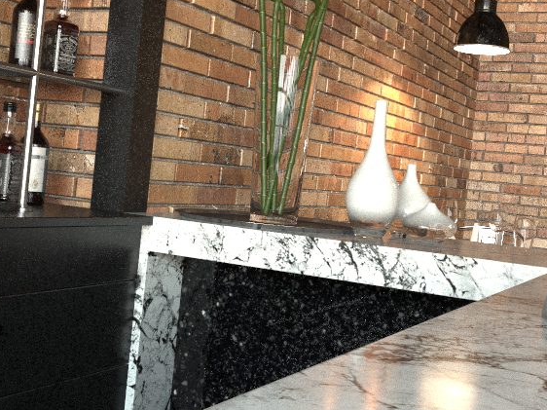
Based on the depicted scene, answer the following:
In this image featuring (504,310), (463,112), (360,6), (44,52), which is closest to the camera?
(504,310)

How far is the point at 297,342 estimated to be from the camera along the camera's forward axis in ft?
8.21

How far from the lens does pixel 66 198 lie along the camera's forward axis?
2.66 m

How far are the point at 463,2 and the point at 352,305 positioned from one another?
3.80 metres

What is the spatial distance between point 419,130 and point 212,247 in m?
2.94

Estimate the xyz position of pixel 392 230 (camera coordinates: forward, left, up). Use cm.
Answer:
(262, -36, -8)

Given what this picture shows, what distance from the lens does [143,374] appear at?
2544 millimetres

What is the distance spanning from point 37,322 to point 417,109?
331 centimetres

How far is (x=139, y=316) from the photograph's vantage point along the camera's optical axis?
2.51m

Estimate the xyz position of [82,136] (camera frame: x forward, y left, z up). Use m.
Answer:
(2.64, 0.58, 0.21)

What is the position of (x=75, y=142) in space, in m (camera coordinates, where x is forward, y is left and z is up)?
(2.63, 0.60, 0.19)

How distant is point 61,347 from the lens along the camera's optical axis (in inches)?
88.4

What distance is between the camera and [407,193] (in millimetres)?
2600

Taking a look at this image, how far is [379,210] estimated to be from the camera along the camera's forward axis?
2.43 m

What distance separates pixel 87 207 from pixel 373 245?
91 cm

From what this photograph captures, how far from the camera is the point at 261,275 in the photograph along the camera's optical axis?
2.56 meters

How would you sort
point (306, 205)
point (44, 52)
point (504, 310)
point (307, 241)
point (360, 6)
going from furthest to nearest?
point (360, 6) → point (306, 205) → point (44, 52) → point (307, 241) → point (504, 310)

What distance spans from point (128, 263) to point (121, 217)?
18 cm

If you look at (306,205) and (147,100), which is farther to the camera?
(306,205)

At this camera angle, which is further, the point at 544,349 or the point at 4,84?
the point at 4,84

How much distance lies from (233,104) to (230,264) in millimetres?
726

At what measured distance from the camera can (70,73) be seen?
2.52 metres
